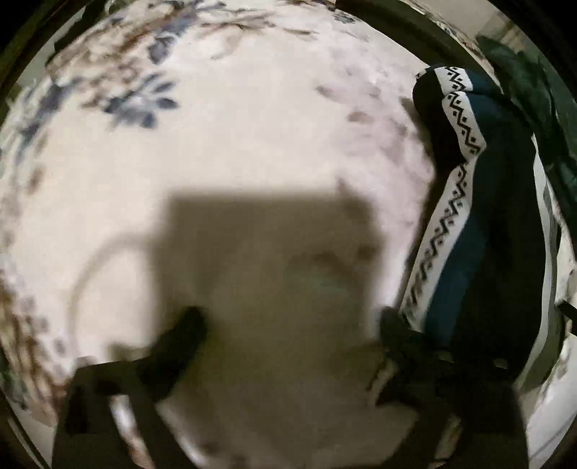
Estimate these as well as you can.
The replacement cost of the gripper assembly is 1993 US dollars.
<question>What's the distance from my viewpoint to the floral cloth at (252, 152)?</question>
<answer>The depth is 5 inches.</answer>
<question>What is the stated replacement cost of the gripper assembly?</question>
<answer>1993 US dollars</answer>
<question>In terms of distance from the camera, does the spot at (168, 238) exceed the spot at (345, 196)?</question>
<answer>No.</answer>
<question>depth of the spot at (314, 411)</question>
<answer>4 inches or so.</answer>
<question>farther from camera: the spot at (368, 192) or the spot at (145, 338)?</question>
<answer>Farther: the spot at (368, 192)</answer>
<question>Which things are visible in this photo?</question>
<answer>The photo shows a pale floral fabric surface, a dark folded cloth with a patterned white band, and two blurry dark gripper fingers.</answer>
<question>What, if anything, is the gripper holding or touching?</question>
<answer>Possibly the dark cloth; contact is unclear.</answer>
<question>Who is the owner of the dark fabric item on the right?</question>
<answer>The photo does not show who owns the dark fabric item, so this cannot be determined.</answer>
